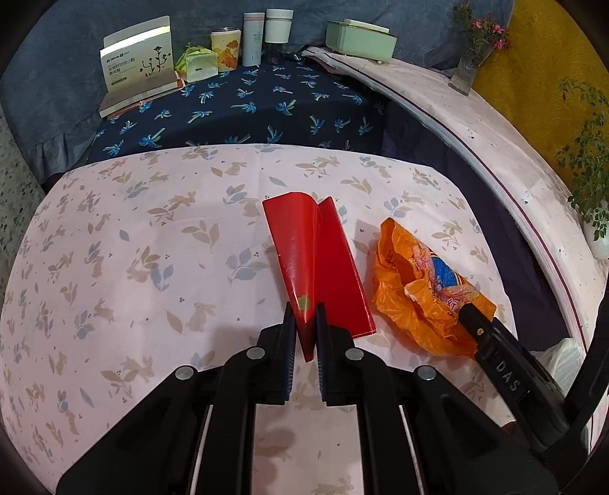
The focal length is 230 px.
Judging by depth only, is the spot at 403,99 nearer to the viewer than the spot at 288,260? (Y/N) N
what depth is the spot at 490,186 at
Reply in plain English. Around 28.4 centimeters.
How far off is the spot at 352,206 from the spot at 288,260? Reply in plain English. Estimated: 13.2 centimeters.
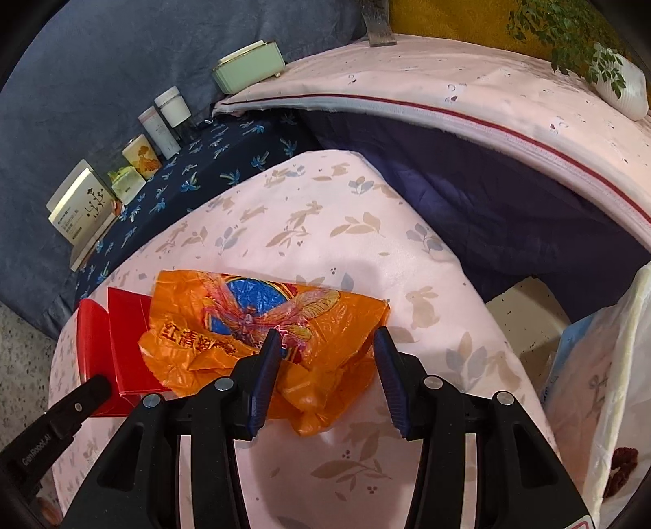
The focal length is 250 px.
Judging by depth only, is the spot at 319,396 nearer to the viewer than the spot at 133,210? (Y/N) Y
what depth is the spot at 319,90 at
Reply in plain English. Around 30.0 centimeters.
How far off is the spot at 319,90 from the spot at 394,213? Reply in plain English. Estimated: 26.9 centimeters.
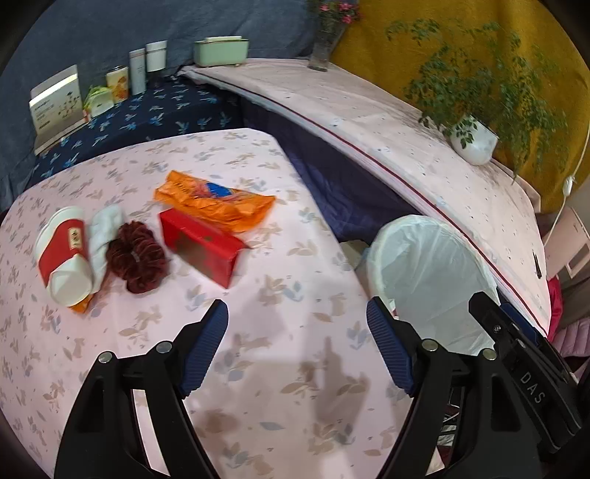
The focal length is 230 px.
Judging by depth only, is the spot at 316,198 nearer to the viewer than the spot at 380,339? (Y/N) N
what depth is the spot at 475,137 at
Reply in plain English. Around 45.8 centimeters.
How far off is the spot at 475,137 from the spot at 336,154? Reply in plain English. Estimated: 44.0 centimeters.
